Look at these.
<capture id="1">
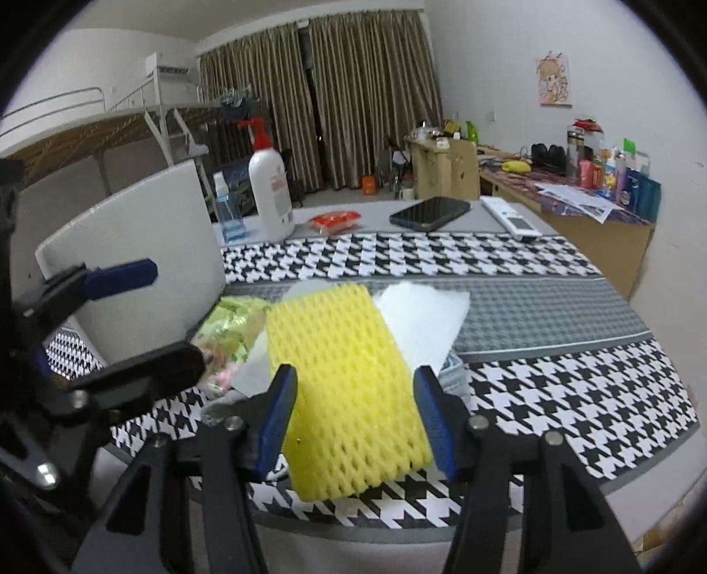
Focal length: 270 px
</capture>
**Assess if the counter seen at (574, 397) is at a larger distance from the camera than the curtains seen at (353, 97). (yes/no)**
no

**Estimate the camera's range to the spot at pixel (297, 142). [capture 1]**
3270 mm

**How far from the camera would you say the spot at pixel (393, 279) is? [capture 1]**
288 mm

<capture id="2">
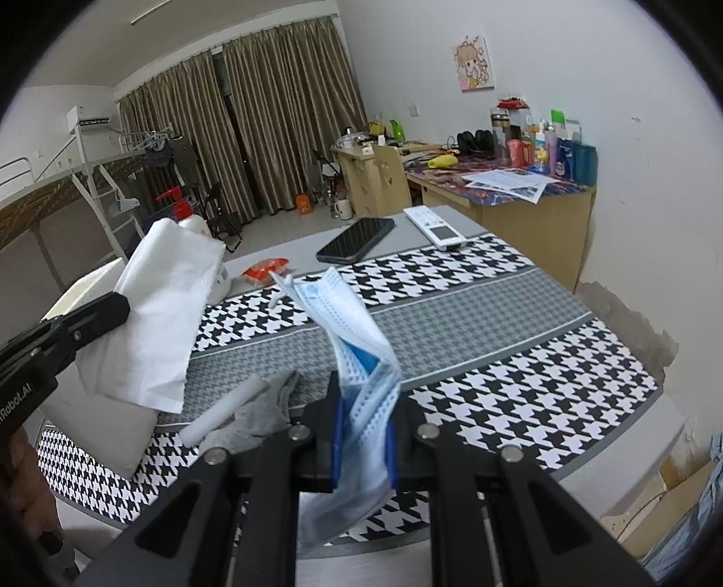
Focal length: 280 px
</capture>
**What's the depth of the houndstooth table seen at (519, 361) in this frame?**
223 mm

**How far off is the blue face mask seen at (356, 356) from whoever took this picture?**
114 mm

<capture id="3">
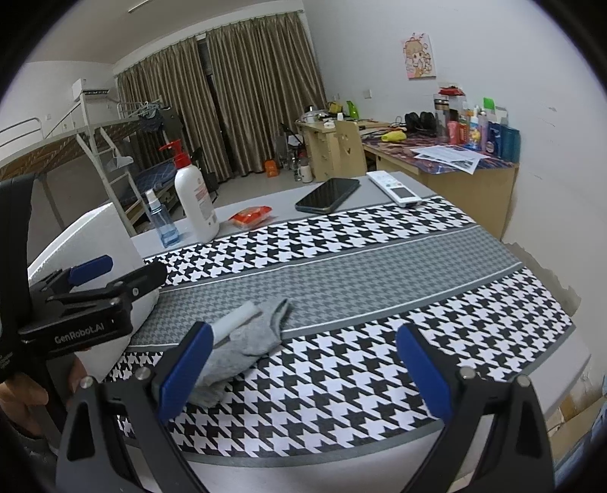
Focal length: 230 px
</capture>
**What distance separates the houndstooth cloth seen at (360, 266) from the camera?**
290 mm

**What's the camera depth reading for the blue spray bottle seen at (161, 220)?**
411 mm

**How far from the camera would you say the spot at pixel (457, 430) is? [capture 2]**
188 mm

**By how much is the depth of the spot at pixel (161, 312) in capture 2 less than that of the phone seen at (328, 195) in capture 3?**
323 mm

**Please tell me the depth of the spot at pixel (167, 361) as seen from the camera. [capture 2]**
118 mm

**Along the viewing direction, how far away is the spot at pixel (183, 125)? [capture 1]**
1516 mm

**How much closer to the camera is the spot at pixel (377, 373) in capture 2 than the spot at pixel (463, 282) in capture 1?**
167 mm

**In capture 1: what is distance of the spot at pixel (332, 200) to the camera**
3260 mm

